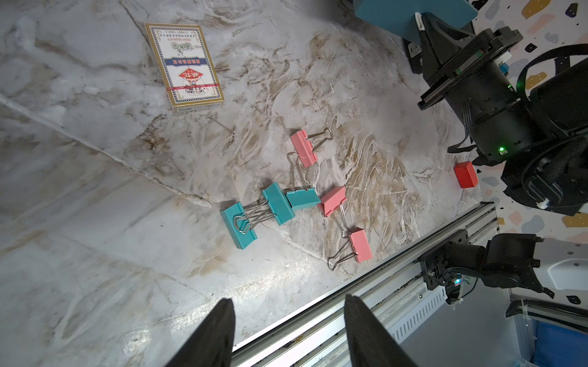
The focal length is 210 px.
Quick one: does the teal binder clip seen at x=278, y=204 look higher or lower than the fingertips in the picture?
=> higher
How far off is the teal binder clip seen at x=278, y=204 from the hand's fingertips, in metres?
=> 0.185 metres
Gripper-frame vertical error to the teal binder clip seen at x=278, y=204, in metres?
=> down by 0.052 metres
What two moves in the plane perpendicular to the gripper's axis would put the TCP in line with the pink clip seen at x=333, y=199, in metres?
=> right by 0.069 metres, down by 0.071 metres
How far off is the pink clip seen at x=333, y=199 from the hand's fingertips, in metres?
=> 0.244 metres
